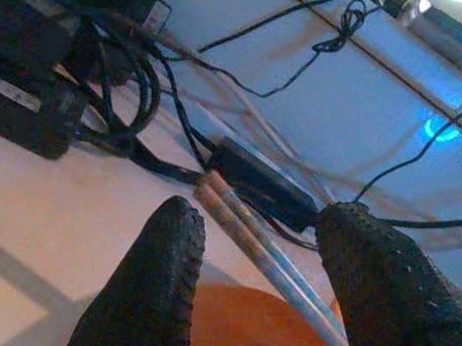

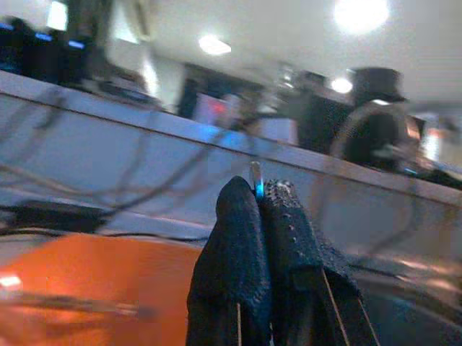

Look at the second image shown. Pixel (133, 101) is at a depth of 50.0 centimeters.
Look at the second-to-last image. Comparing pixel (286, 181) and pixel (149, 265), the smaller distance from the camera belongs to pixel (149, 265).
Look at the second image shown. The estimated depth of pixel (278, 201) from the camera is 8.0 centimeters.
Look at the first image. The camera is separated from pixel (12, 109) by 23.7 centimeters.
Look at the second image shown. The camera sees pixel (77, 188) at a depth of 53.1 centimeters.
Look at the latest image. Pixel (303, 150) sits 58.1 centimeters from the camera.
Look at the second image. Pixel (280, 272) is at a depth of 6.3 centimeters.
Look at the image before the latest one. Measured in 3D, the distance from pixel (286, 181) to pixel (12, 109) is 31.1 centimeters.
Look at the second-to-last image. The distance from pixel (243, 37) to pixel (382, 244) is 43.6 centimeters.
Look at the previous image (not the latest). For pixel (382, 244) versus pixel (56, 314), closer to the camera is pixel (382, 244).
